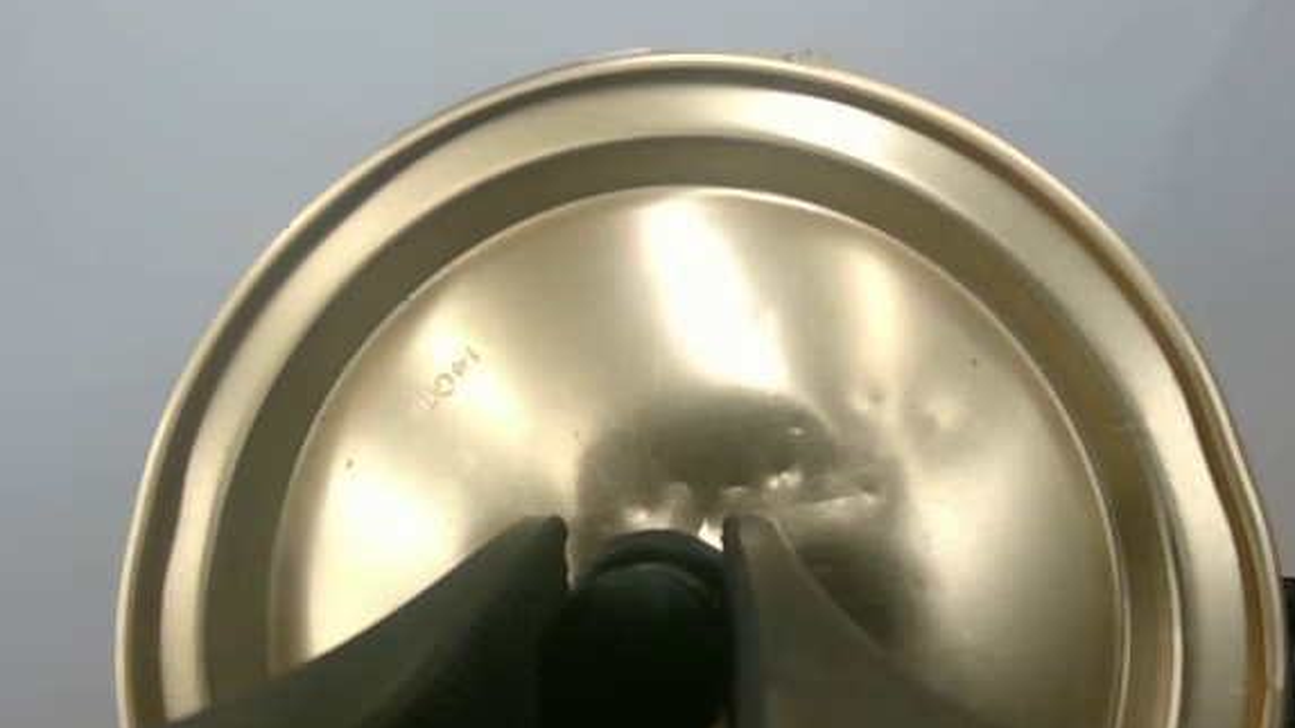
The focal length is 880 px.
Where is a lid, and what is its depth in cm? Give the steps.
Position in the image: (645, 290)
Opposite edges: (194, 358), (1257, 507)
Apparent size = √((1257 − 194)² + (507 − 358)²) = 1073 px
Physical size ≈ 16.4 cm
Depth = focal length × physical size / apparent size = 880 × 16.4 / 1073 = 13.5 cm
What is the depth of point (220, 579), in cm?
14.1
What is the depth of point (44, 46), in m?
0.33
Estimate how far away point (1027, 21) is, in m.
0.47
